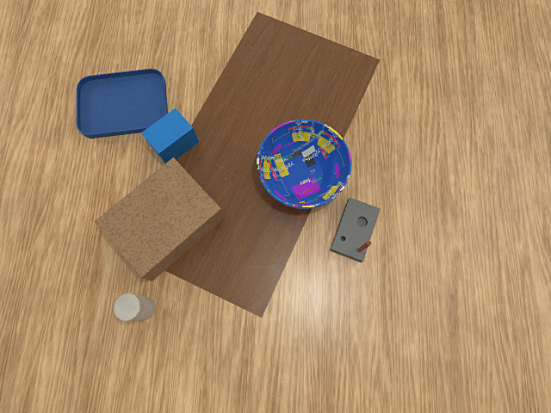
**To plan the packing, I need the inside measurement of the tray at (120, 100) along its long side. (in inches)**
5.4

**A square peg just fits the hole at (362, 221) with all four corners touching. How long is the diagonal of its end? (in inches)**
0.6

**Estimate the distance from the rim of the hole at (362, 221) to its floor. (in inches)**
0.3

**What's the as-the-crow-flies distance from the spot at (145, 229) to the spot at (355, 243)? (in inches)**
11.5

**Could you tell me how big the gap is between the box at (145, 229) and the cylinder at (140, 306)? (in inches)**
0.9

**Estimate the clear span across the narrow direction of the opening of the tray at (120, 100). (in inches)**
4.1

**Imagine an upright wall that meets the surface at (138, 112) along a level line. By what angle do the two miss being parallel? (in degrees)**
90

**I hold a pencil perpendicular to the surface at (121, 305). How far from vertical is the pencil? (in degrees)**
0

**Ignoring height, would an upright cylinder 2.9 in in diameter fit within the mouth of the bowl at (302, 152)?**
Yes.

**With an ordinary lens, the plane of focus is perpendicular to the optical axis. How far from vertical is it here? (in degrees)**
74

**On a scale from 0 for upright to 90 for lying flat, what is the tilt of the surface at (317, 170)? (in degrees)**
89

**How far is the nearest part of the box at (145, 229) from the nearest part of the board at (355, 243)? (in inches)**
6.3

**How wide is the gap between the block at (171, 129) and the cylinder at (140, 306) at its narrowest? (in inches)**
7.7

